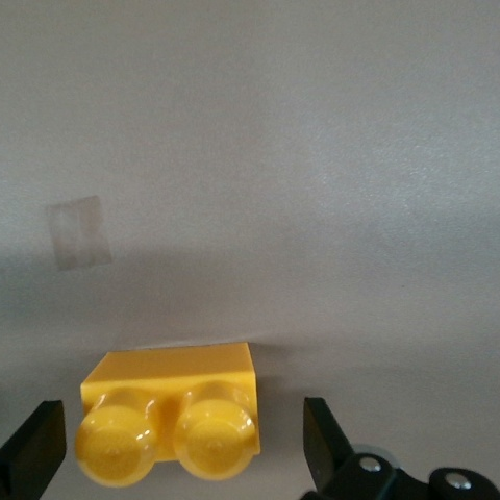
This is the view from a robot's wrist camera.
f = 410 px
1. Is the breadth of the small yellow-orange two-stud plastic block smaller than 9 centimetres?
Yes.
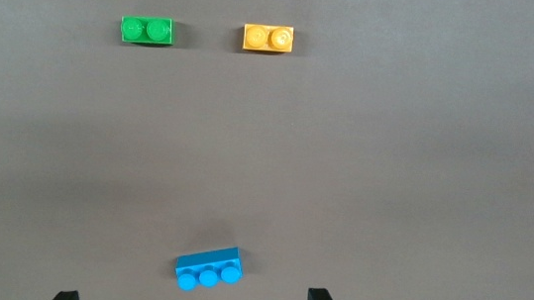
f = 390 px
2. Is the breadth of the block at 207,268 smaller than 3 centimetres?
No.
